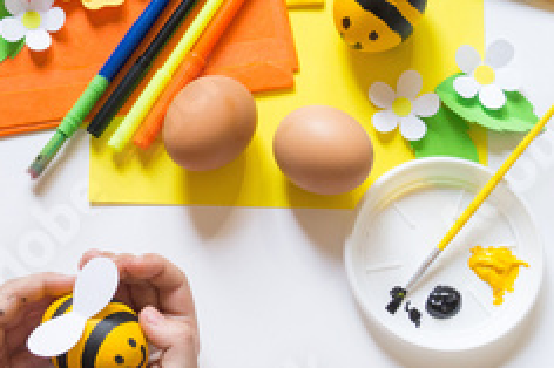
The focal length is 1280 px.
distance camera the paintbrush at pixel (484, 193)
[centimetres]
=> I'd estimate 71.5 cm.
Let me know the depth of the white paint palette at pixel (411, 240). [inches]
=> 28.7 in from the camera.
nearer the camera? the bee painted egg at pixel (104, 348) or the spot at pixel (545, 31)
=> That's the bee painted egg at pixel (104, 348).
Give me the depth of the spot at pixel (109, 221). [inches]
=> 29.1 in.
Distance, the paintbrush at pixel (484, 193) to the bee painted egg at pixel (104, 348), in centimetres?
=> Looks like 23.5 cm.
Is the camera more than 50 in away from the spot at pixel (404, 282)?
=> Nope
